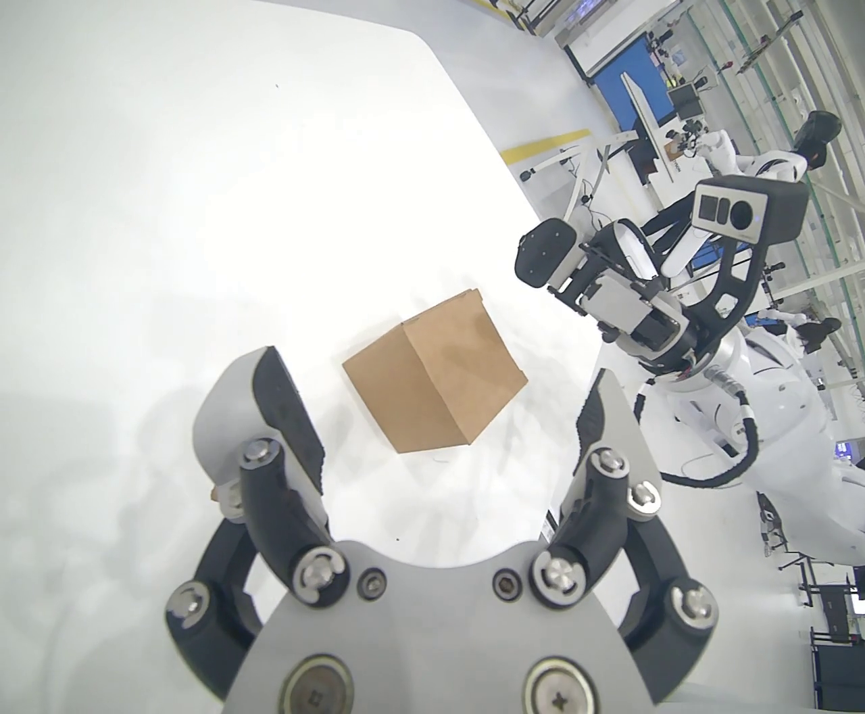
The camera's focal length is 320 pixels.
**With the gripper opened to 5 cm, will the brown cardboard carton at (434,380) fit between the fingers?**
no

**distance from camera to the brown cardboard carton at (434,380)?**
18.9 cm

